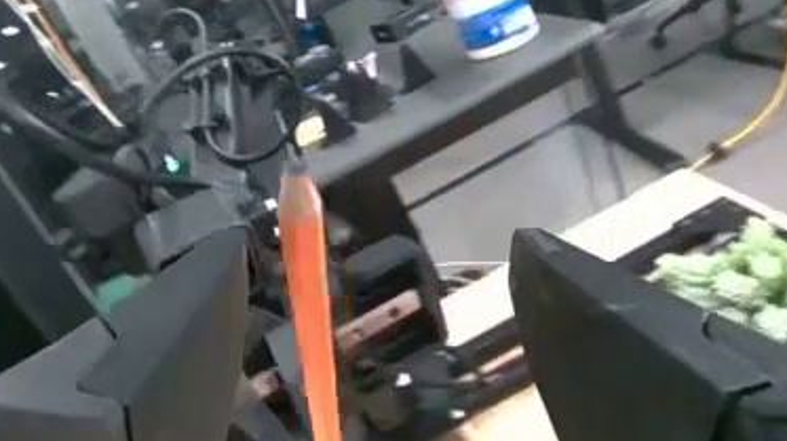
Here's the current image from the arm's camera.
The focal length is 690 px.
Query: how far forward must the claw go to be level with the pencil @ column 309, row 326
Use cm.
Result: It's 2.0 cm.
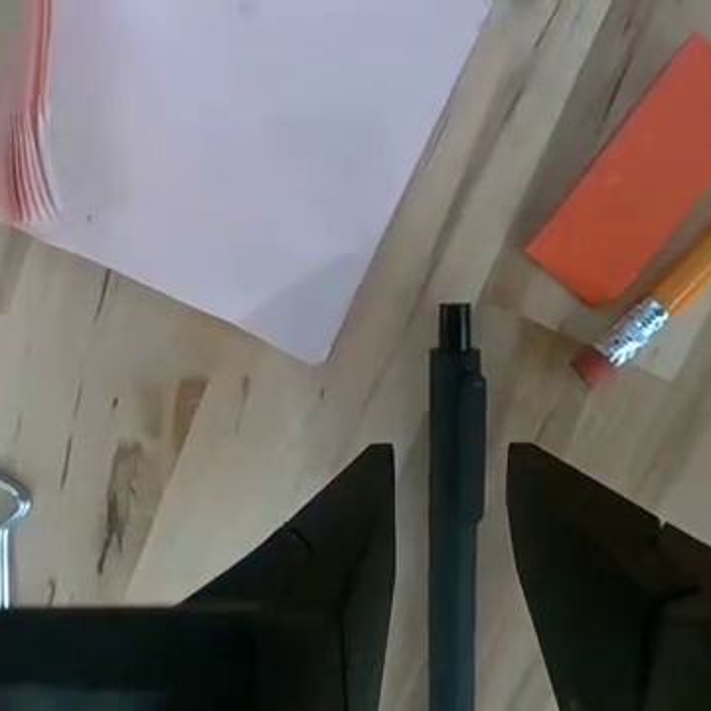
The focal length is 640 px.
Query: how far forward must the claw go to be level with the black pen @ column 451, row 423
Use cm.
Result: It's 2.0 cm.
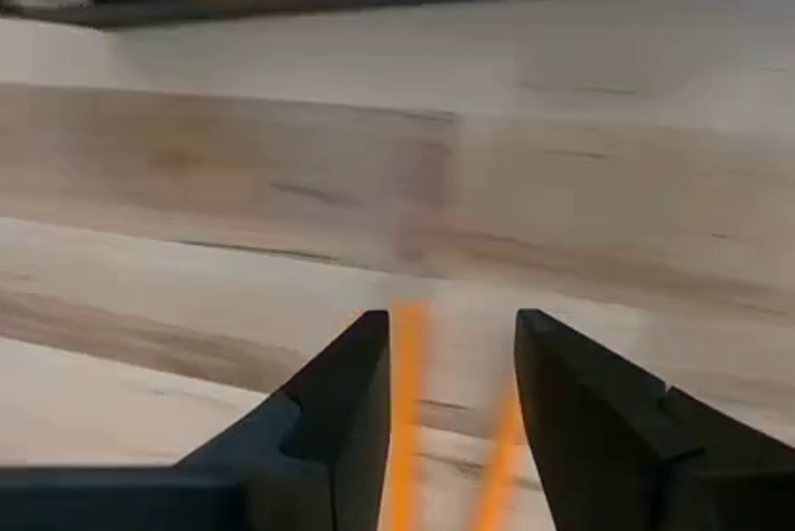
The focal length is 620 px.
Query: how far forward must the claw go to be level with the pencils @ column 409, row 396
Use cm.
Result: It's 4.9 cm.
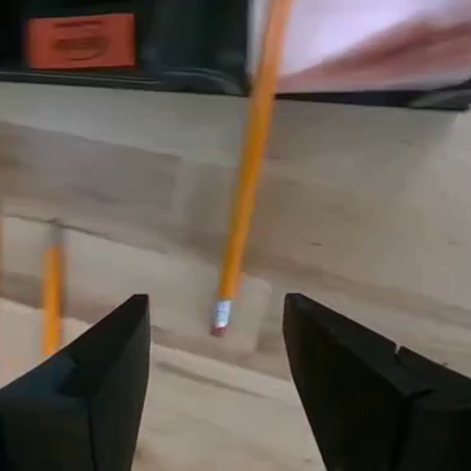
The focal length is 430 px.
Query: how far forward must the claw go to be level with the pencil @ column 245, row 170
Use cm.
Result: It's 7.9 cm.
